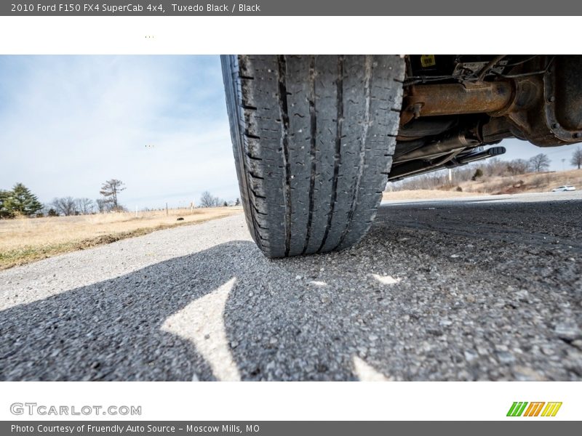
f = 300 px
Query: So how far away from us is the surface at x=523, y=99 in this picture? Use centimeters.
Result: 79.6 cm
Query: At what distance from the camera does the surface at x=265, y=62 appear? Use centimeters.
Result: 50.7 cm
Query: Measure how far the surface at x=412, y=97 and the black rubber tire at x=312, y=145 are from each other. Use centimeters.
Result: 30.7 cm
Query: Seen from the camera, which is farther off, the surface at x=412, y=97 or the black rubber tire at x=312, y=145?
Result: the surface at x=412, y=97
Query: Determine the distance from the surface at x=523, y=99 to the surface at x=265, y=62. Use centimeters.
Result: 71.1 cm
